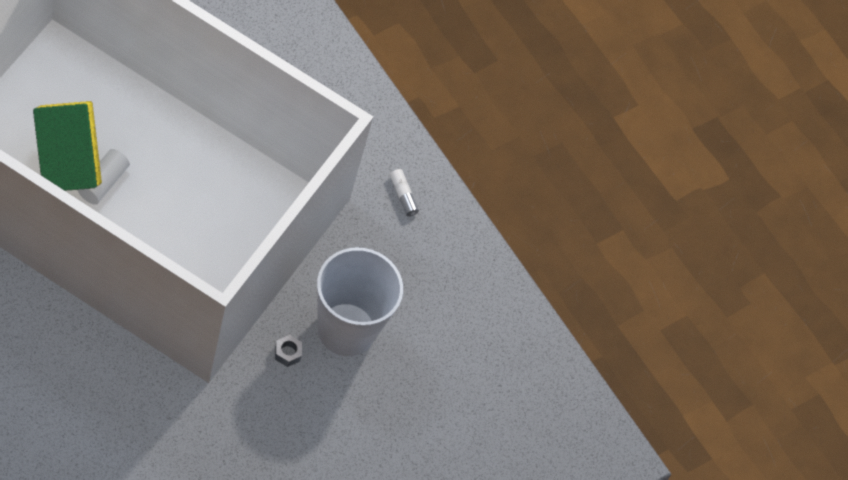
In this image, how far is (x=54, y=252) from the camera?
8.588 ft

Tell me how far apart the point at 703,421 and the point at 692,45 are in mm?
626

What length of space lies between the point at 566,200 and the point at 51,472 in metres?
1.452

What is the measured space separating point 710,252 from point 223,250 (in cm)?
131.9

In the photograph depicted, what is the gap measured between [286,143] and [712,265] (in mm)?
1273

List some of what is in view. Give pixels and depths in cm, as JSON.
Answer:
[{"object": "battery", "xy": [404, 192], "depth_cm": 276.9}, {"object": "cylinder", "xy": [109, 175], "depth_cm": 270.7}]

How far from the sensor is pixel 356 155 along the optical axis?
2.660 m

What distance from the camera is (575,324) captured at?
378.7 centimetres

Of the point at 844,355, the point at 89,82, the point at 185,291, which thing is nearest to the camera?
the point at 185,291

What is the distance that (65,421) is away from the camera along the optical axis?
8.535 feet

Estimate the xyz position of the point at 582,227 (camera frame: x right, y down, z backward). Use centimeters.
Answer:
(22.9, -1.8, -386.4)

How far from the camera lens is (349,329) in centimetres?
261.0

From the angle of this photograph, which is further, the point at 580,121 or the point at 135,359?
the point at 580,121

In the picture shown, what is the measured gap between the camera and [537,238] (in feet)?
12.609

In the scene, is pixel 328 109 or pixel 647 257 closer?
pixel 328 109

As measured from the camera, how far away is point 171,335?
8.566ft

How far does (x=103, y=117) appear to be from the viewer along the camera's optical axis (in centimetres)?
276.6

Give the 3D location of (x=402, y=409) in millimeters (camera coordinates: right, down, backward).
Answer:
(-21, 169, -2667)
